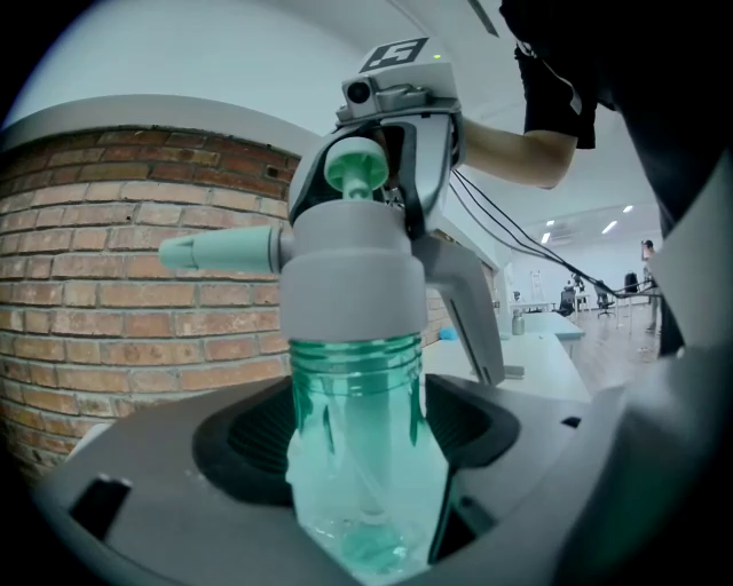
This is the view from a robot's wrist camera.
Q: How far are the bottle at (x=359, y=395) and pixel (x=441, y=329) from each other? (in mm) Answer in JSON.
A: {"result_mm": 1023}
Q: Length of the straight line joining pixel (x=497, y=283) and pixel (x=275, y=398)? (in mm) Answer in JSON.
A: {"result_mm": 2805}
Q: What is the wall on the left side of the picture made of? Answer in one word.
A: Brick
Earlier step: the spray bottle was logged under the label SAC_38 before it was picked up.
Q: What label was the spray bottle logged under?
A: The spray bottle was logged under the label SAC_38.
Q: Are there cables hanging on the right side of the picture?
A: Yes, there are black cables.
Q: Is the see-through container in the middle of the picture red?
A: No, it is green.
